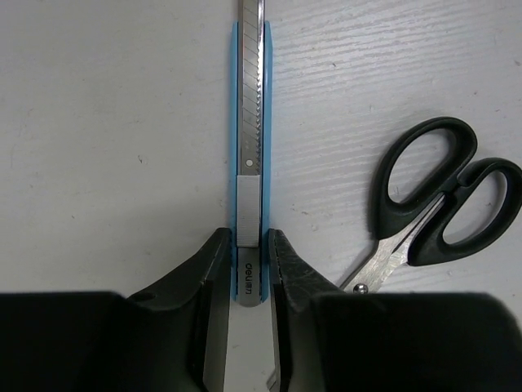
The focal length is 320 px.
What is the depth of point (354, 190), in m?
0.148
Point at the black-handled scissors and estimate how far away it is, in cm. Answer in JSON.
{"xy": [409, 228], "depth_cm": 14.9}
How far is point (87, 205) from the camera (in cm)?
14.9
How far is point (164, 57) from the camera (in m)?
0.139
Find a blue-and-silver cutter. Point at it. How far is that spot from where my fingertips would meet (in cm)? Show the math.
Where the fingertips would meet: at (250, 235), depth ≈ 14.9 cm
Blue-and-silver cutter: at (250, 56), depth ≈ 13.5 cm
Ahead = object depth - fingertip depth = 13.5 - 14.9 = -1.4 cm
Right of the fingertips ≈ 0.1 cm
Down from the fingertips ≈ -7.7 cm
Distance = √(ahead² + right² + down²) = √((-1.4)² + 0.1² + (-7.7)²) = 7.8 cm
